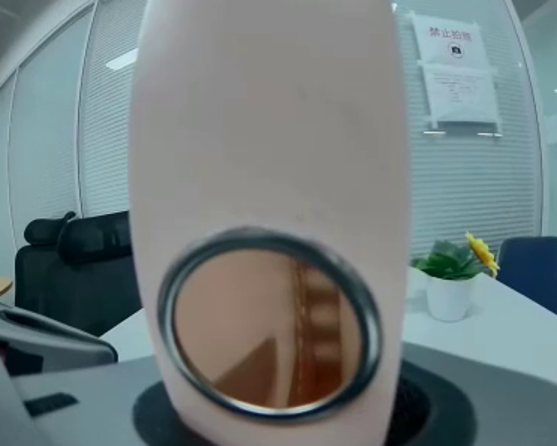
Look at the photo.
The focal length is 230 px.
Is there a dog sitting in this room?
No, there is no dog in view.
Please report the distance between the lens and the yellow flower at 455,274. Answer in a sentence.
The yellow flower at 455,274 appears at a camera distance of 33.6 centimetres.
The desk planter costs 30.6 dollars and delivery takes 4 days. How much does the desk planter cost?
The desk planter costs 30.6 dollars.
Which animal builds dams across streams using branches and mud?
The beaver.
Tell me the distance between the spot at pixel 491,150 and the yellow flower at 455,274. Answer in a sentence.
The spot at pixel 491,150 and the yellow flower at 455,274 are 69.3 centimetres apart.
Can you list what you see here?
I see a pale pink object with a round shiny metal-rimmed panel, a potted plant with a yellow flower, white tables, dark chairs, window blinds and papers posted on the glass.
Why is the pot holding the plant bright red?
It's actually white.
